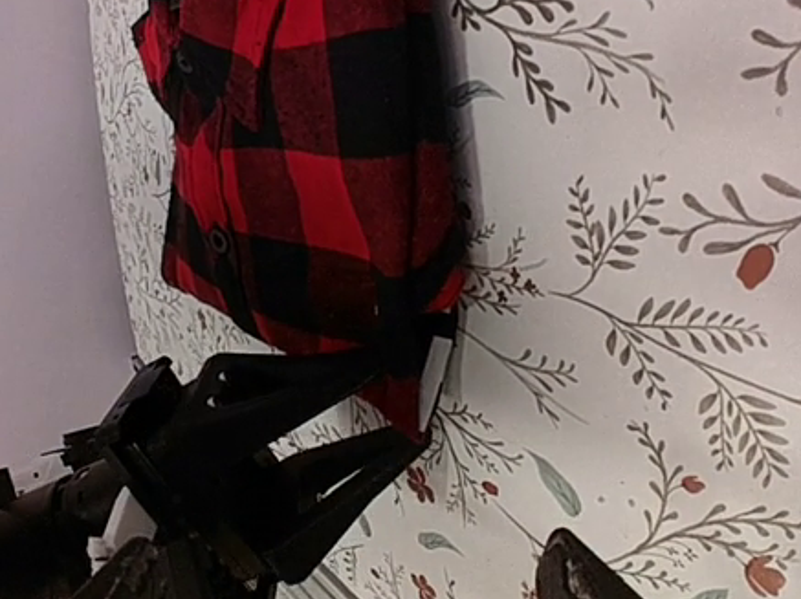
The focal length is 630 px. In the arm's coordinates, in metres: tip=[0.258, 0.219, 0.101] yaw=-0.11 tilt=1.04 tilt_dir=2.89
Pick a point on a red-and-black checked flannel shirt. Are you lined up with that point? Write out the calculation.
Red-and-black checked flannel shirt: at (303, 87)
Going straight down, the gripper lands at: (672, 389)
Offset right in the picture ~ -0.127 m
Offset up in the picture ~ 0.066 m
Picture right, in the arm's axes = (cos(yaw), sin(yaw)) = (cos(-0.11), sin(-0.11)) = (0.994, -0.110)
Picture up, in the arm's axes = (-sin(yaw), cos(yaw)) = (0.110, 0.994)
Move = offset right * picture right + offset up * picture up = -0.127 * (0.994, -0.110) + 0.066 * (0.110, 0.994) = (-0.119, 0.080) m
Target = tip + move = (0.258, 0.219) + (-0.119, 0.080) = (0.139, 0.299) m
Distance to move = sqrt((-0.119)**2 + 0.080**2) = 0.143 m
Lined up (within 0.02 m)? 0.143 >= 0.02, so no
